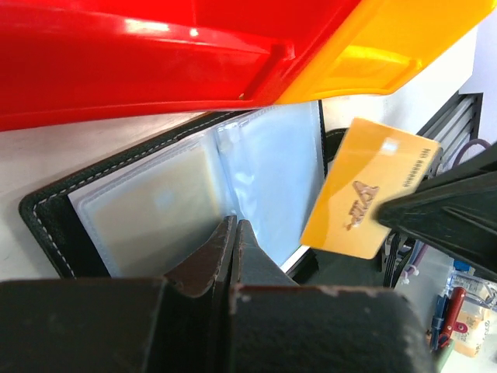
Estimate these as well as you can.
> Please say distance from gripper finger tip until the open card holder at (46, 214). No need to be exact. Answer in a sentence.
The open card holder at (46, 214) sits 8 centimetres from the gripper's fingertips.
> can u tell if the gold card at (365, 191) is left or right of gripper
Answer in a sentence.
The gold card at (365, 191) is positioned to the gripper's right.
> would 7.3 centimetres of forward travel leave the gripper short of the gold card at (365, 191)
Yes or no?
No
